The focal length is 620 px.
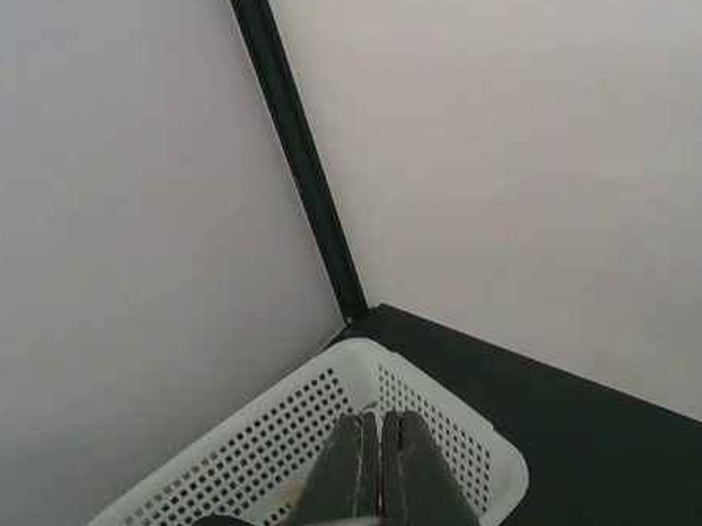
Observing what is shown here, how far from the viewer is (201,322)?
2.431ft

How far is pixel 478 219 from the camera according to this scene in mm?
650

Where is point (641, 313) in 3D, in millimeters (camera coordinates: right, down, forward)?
(275, 47, 578)

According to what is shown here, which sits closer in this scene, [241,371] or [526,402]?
[526,402]

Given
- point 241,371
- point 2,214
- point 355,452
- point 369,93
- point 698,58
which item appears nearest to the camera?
point 355,452

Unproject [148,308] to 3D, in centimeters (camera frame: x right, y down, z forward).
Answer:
(-22.3, 5.0, 68.4)

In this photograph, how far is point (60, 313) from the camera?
61.1 centimetres

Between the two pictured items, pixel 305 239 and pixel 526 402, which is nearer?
pixel 526 402

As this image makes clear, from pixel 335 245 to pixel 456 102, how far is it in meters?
0.324

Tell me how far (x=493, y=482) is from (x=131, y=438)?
409mm

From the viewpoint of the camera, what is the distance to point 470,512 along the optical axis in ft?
0.207

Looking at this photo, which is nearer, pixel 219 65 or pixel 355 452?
pixel 355 452

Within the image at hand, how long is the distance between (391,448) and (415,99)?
55.7 cm

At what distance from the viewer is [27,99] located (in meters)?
0.538

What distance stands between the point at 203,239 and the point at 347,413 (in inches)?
10.14

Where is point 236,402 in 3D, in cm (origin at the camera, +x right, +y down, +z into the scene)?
(-14.9, 18.1, 81.4)

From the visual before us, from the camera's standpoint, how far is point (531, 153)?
55.0cm

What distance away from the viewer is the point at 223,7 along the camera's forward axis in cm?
65.4

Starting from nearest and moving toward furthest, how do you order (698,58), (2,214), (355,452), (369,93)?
(355,452) → (698,58) → (2,214) → (369,93)

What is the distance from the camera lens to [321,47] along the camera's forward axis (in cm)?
64.9

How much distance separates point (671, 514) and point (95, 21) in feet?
2.271

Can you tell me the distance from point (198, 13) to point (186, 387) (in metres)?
0.428

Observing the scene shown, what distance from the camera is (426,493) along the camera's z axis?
69mm
